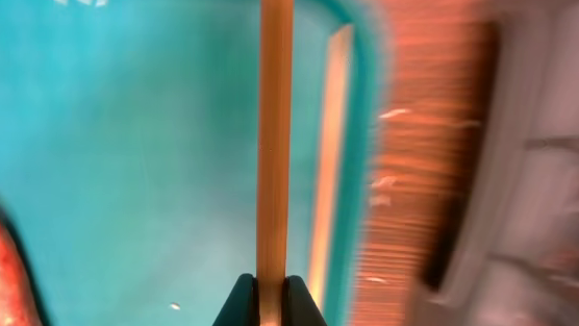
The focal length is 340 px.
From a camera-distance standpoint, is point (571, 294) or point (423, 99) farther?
point (571, 294)

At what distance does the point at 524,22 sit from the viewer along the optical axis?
0.569 feet

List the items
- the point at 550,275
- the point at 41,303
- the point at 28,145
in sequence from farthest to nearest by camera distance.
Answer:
1. the point at 550,275
2. the point at 41,303
3. the point at 28,145

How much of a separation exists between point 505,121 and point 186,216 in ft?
0.60

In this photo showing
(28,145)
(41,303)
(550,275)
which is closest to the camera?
(28,145)

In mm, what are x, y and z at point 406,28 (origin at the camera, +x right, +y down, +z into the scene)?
(57, -66, 171)

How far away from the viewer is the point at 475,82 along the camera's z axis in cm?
18.2

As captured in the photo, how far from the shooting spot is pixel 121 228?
0.19 meters

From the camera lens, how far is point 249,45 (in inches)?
6.47

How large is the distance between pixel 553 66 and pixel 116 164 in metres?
0.23

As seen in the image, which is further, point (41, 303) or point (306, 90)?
point (41, 303)

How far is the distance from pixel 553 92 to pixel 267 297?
18.8 centimetres

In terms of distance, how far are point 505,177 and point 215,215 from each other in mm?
166

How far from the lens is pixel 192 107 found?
0.17m

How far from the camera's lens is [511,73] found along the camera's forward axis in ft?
0.59

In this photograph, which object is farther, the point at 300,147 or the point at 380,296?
the point at 380,296

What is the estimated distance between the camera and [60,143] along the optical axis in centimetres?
16.9

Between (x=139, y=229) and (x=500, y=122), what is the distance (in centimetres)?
20.9

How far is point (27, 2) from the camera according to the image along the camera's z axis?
14.9cm

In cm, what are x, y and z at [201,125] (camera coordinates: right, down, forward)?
(-4.6, -1.9, 17.4)

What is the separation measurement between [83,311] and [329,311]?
15.6cm

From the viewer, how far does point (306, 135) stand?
0.18 m

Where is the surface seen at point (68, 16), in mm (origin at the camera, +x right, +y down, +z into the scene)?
(-104, -69, 152)
